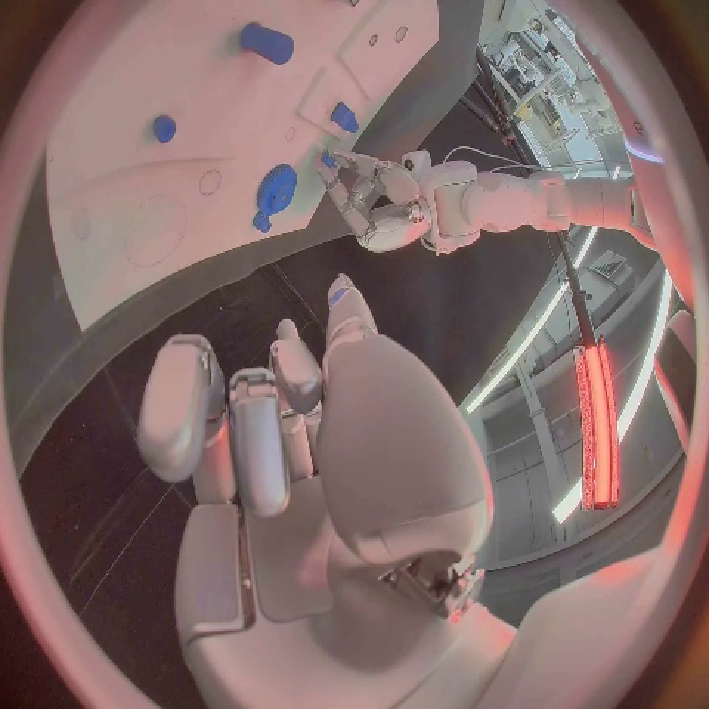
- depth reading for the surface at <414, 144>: 18.6 inches
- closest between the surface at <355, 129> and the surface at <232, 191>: The surface at <232, 191>
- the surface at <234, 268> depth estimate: 11.1 inches
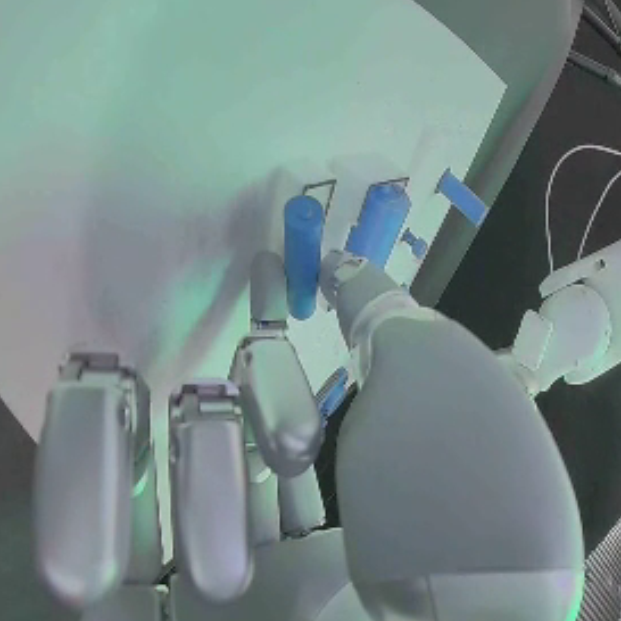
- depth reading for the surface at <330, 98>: 4.4 inches
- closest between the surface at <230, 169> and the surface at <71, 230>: The surface at <71, 230>
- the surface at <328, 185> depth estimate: 4.8 inches
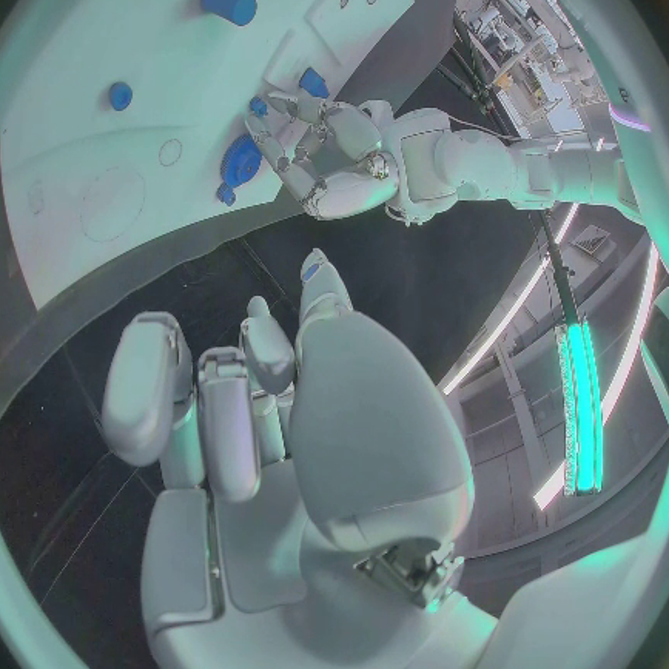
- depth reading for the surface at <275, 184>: 13.4 inches
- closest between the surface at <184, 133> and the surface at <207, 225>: The surface at <184, 133>
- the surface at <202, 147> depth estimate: 5.9 inches
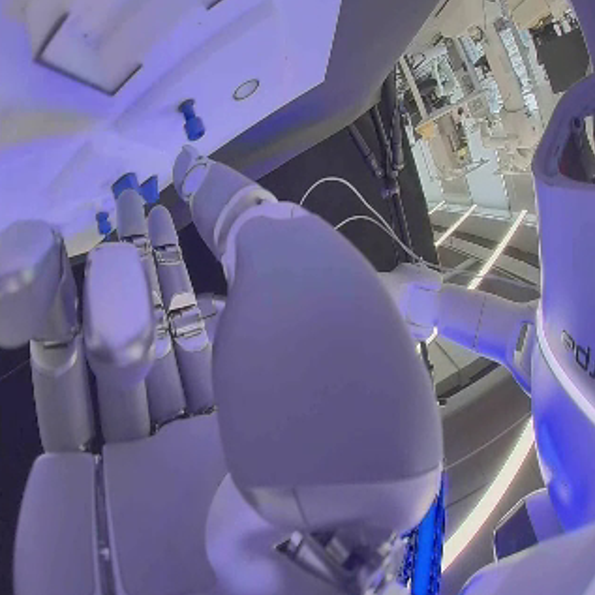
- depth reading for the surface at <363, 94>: 16.1 inches
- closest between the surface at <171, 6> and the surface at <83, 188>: The surface at <171, 6>
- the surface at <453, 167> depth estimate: 117.4 inches
